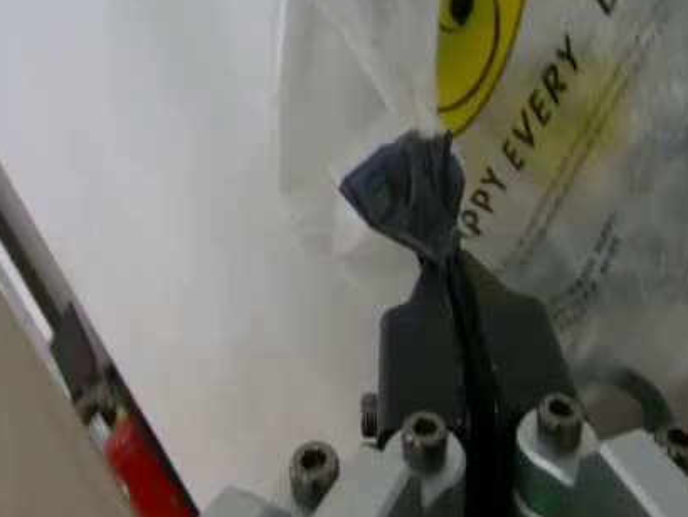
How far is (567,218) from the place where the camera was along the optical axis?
1.150 feet

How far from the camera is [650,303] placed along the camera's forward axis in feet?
1.10

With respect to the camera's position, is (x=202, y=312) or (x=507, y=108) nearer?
(x=507, y=108)

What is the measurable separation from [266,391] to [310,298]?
6.02 inches

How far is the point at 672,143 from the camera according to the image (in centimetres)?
31.5

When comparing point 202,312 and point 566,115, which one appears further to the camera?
point 202,312

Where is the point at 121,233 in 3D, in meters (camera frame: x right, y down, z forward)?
(-0.297, -0.025, 0.766)

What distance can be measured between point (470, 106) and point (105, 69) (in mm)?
475

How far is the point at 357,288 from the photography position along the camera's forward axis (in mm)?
527

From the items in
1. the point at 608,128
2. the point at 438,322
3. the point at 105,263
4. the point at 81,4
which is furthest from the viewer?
the point at 105,263

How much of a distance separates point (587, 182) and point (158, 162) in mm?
493

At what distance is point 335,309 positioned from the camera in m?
0.56

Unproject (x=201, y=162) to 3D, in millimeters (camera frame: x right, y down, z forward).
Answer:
(-154, -78, 615)

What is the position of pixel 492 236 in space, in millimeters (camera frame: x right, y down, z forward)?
(103, -11, 372)

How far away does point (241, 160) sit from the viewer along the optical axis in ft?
1.88

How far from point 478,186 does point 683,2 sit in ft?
0.48

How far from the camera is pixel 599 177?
13.37 inches

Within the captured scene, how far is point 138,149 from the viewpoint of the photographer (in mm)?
678

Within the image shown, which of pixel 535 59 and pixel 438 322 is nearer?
pixel 438 322

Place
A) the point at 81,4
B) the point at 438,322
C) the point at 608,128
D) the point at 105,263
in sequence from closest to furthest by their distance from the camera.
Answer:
the point at 438,322
the point at 608,128
the point at 81,4
the point at 105,263

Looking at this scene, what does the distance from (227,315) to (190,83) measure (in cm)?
21.1

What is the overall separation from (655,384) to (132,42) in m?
0.57

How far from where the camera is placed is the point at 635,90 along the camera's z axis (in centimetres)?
32.1
